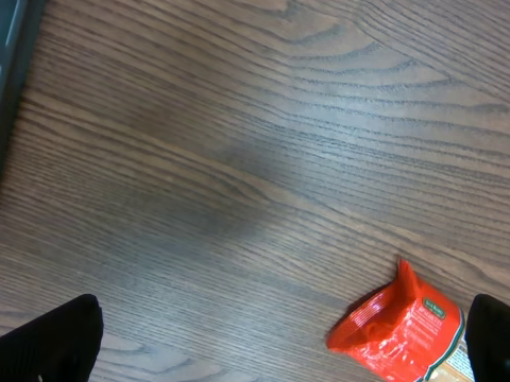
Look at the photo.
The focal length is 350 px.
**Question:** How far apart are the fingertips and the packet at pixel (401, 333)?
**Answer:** 211 millimeters.

